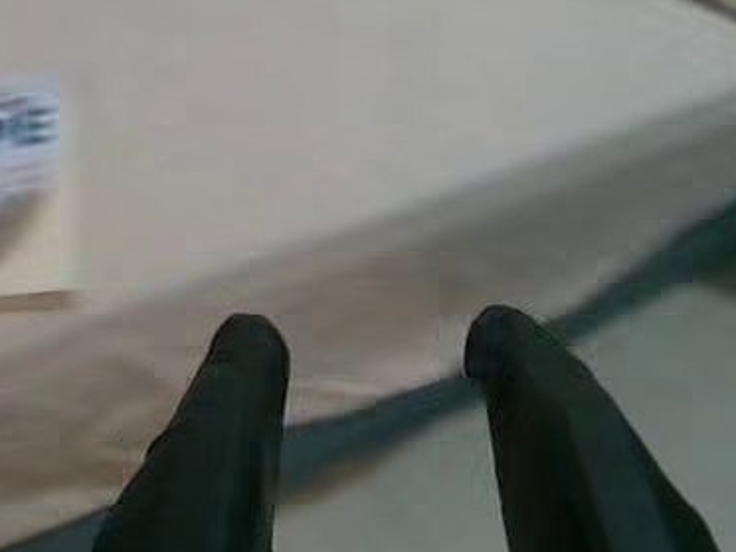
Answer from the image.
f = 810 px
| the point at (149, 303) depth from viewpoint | 20.7 in. |
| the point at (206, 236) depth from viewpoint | 22.7 in. |
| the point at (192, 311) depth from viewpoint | 21.1 in. |
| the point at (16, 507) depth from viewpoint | 20.3 in. |
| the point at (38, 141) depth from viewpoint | 23.2 in. |
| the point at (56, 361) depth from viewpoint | 19.2 in. |
